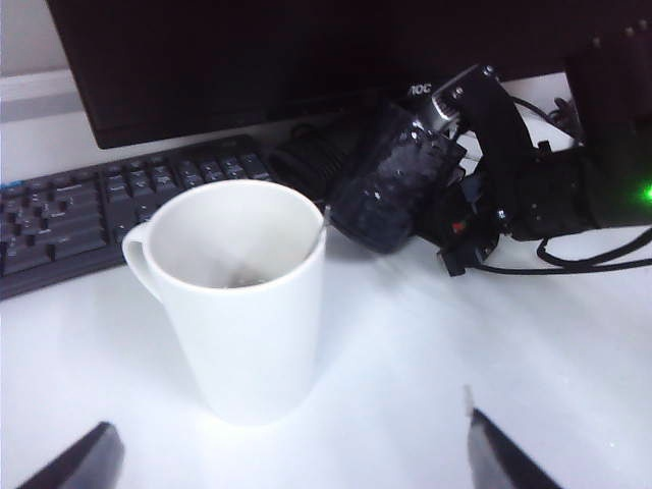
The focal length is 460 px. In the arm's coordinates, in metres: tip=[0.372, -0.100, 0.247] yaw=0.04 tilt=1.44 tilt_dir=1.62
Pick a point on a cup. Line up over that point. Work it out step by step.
Cup: at (245, 307)
Where the gripper would land: below the picture
Error right in the picture ~ -0.030 m
Error up in the picture ~ 0.086 m
Picture right, in the arm's axes = (cos(yaw), sin(yaw)) = (cos(0.04), sin(0.04)) = (0.999, 0.040)
Picture up, in the arm's axes = (-sin(yaw), cos(yaw)) = (-0.040, 0.999)
Move = error right * picture right + error up * picture up = -0.030 * (0.999, 0.040) + 0.086 * (-0.040, 0.999) = (-0.033, 0.085) m
Target = tip + move = (0.372, -0.100) + (-0.033, 0.085) = (0.339, -0.015) m
Length of the move = sqrt((-0.033)**2 + 0.085**2) = 0.091 m
Lined up before the move (within 0.02 m)? 0.091 >= 0.02, so no
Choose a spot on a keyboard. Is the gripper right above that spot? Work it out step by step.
Keyboard: at (92, 209)
Where the gripper would land: below the picture
Error right in the picture ~ -0.196 m
Error up in the picture ~ 0.271 m
Picture right, in the arm's axes = (cos(yaw), sin(yaw)) = (cos(0.04), sin(0.04)) = (0.999, 0.040)
Picture up, in the arm's axes = (-sin(yaw), cos(yaw)) = (-0.040, 0.999)
Move = error right * picture right + error up * picture up = -0.196 * (0.999, 0.040) + 0.271 * (-0.040, 0.999) = (-0.207, 0.263) m
Target = tip + move = (0.372, -0.100) + (-0.207, 0.263) = (0.165, 0.163) m
Length of the move = sqrt((-0.207)**2 + 0.263**2) = 0.335 m
Lined up (within 0.02 m)? 0.335 >= 0.02, so no
